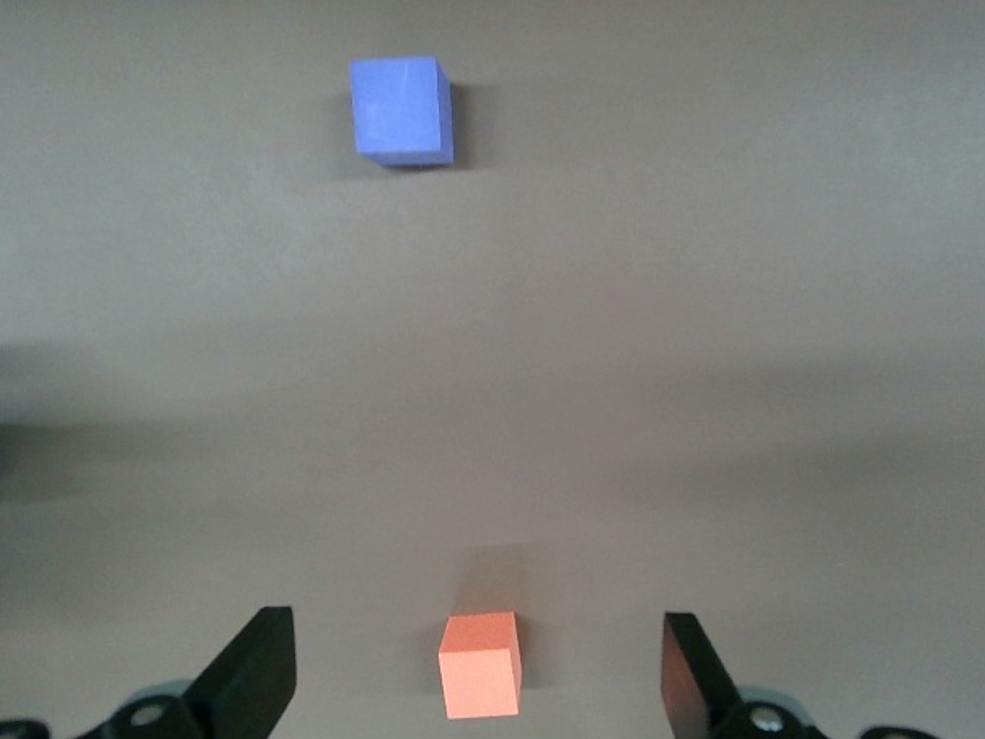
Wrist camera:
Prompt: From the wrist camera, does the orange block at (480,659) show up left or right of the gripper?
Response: Left, no doubt.

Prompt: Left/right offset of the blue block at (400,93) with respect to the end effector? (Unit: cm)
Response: Just about 7.2 cm to the left.

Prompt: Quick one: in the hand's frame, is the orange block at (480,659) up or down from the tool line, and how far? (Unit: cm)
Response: You'd move 20.1 cm down.

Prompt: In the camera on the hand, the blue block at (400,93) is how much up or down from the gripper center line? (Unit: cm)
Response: Around 23.2 cm up, I think.

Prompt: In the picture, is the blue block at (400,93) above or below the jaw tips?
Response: In the picture, the blue block at (400,93) is above the jaw tips.

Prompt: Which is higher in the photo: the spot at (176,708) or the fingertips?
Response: The fingertips are higher in the photo.

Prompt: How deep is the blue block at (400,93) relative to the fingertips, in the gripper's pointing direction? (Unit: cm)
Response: Still 29.2 cm.

